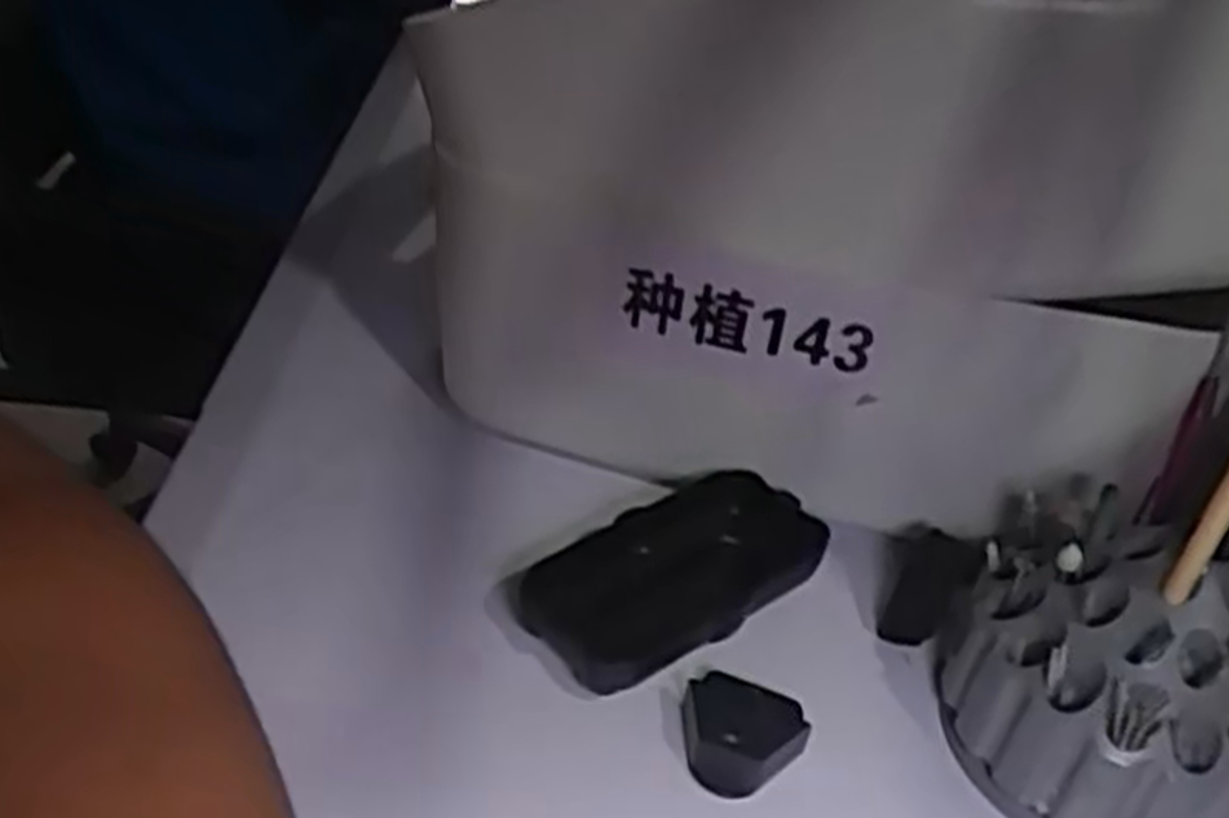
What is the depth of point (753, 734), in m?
0.370
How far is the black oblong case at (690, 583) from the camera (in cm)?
42.6
